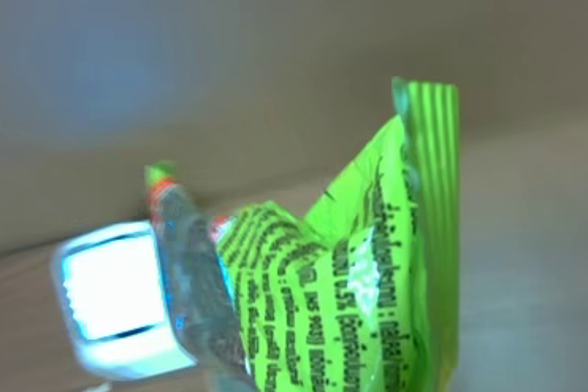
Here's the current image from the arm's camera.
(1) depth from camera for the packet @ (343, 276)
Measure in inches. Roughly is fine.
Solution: Its depth is about 3 inches.
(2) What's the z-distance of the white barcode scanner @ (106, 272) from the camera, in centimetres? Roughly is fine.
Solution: 43 centimetres or so.
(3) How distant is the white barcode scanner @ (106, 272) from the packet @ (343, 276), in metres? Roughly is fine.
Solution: Roughly 0.40 metres.
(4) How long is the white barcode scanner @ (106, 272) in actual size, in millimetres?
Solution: 141 millimetres end to end.
